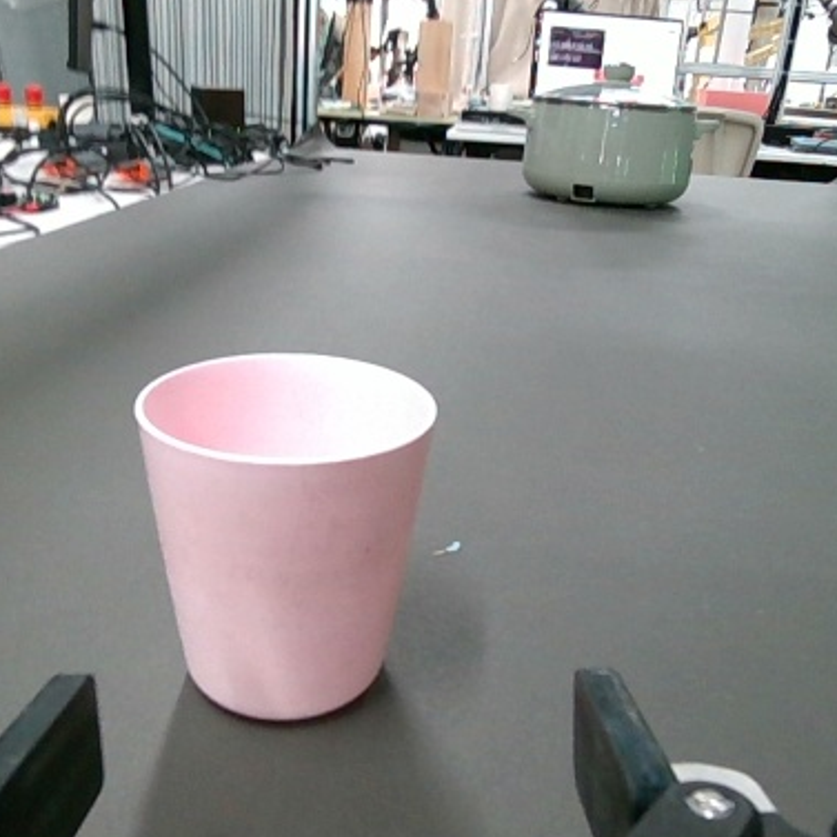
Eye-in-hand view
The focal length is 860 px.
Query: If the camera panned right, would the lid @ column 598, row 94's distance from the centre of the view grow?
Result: no
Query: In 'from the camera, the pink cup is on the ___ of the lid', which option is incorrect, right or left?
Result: right
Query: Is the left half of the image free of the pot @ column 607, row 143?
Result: yes
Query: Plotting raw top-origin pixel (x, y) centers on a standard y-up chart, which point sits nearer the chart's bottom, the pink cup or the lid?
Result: the lid
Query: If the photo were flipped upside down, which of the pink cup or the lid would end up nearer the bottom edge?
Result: the lid
